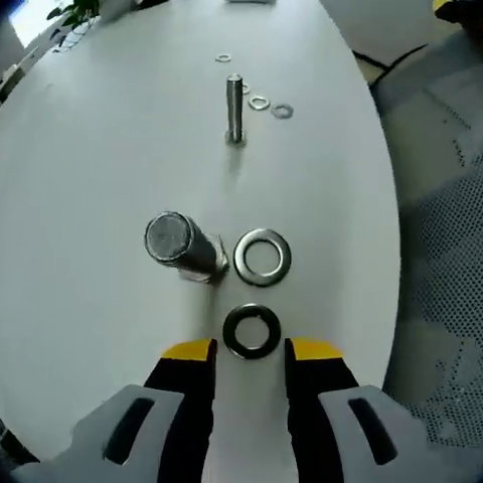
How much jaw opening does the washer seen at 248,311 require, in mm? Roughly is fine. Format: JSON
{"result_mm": 38}
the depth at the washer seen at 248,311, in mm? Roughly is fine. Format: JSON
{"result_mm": 132}
